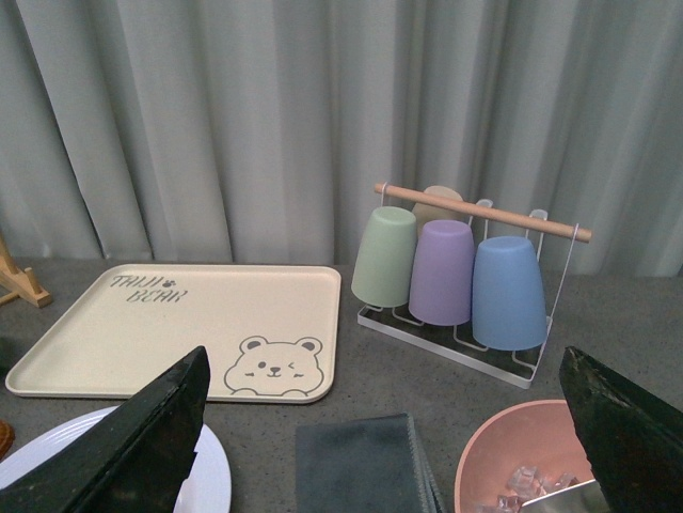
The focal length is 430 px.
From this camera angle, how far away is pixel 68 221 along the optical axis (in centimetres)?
70.5

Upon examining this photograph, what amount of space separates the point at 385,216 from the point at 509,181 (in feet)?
0.907

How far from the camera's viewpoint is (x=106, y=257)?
74.3cm

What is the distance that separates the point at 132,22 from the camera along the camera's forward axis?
523 mm

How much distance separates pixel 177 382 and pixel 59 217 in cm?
76.3

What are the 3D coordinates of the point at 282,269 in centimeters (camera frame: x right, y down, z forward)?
(-9.8, 1.4, 69.9)

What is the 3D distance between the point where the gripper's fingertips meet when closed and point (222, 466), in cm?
32.8

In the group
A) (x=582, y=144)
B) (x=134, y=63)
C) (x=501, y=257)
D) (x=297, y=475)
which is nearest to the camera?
(x=297, y=475)

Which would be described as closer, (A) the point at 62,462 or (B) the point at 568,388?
(A) the point at 62,462

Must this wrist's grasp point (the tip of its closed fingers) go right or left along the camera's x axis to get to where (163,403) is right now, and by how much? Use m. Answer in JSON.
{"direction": "left", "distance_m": 0.041}

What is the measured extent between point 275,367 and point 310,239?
0.837 ft

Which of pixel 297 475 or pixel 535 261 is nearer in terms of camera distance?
pixel 297 475

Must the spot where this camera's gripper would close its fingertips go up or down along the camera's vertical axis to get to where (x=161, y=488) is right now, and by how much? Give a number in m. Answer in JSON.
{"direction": "down", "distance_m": 0.020}

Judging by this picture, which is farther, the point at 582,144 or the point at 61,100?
the point at 582,144

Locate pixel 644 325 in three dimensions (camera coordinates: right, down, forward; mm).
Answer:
(416, 88, 579)

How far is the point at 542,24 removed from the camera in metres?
0.546

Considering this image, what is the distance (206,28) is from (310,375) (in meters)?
0.468

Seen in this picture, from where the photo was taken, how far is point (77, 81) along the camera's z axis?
1.866 feet

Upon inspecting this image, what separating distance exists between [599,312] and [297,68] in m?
0.544

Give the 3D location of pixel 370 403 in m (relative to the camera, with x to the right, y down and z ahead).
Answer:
(0.031, 0.154, 0.463)

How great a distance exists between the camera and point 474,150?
25.21 inches

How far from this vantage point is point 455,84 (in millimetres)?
593

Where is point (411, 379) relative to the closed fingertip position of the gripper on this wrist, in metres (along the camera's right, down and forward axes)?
(0.073, 0.114, 0.392)

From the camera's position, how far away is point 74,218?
0.700 meters

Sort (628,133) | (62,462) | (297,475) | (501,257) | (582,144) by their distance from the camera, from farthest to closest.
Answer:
(582,144) > (628,133) > (501,257) > (297,475) > (62,462)

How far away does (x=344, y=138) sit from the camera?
64.5 cm

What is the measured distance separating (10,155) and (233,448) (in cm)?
57.8
